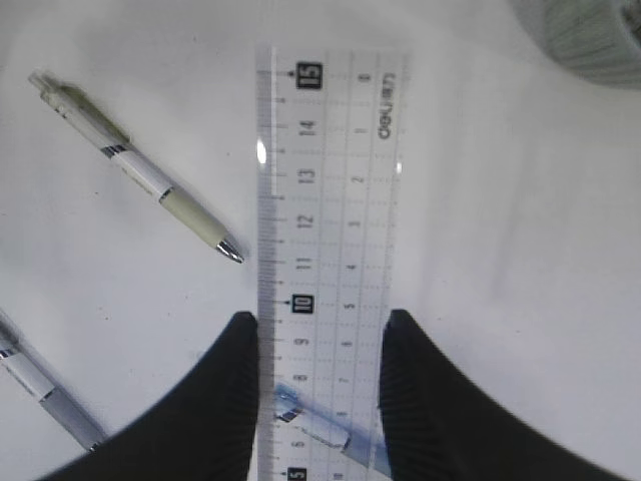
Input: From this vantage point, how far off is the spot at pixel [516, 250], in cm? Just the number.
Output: 26.3
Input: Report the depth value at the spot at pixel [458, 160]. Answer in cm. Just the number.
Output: 25.8
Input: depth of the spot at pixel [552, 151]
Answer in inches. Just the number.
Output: 10.0
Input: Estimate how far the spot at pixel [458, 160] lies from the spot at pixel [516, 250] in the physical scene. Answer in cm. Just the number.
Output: 5.7
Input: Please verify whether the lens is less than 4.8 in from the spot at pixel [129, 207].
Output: no
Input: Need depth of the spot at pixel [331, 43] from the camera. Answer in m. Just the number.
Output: 0.254
